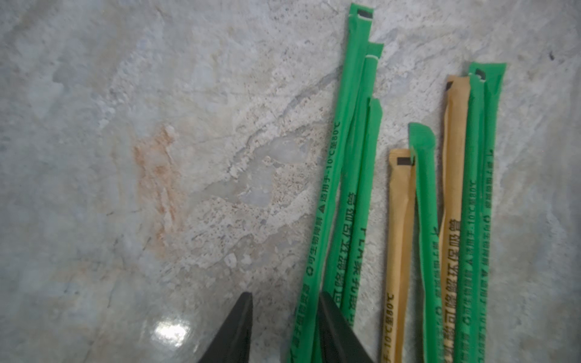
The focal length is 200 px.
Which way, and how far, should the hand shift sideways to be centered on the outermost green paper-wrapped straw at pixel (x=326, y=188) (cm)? 2.0 centimeters right.
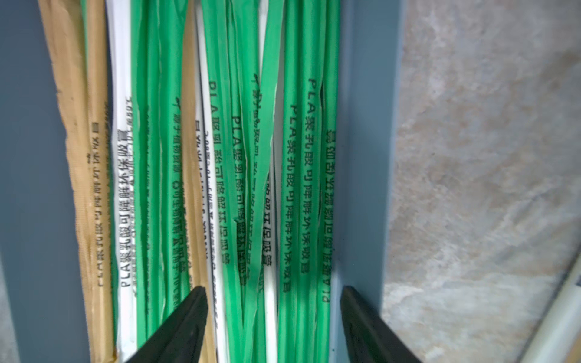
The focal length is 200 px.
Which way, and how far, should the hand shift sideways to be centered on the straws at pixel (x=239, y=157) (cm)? 2.3 centimeters left.
